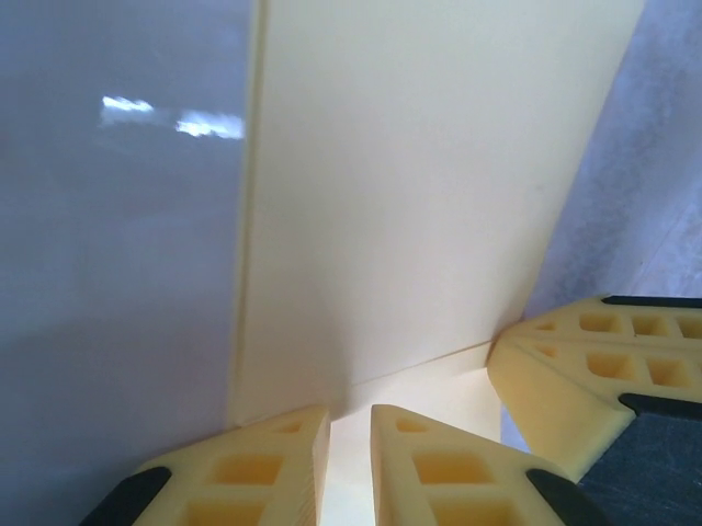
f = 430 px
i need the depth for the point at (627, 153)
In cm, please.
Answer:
13.9
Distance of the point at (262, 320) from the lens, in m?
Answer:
0.071
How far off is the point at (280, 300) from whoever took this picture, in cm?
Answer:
7.2
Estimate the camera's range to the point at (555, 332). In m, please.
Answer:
0.117
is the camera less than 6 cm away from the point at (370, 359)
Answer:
No.
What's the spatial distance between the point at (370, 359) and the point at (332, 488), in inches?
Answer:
1.4
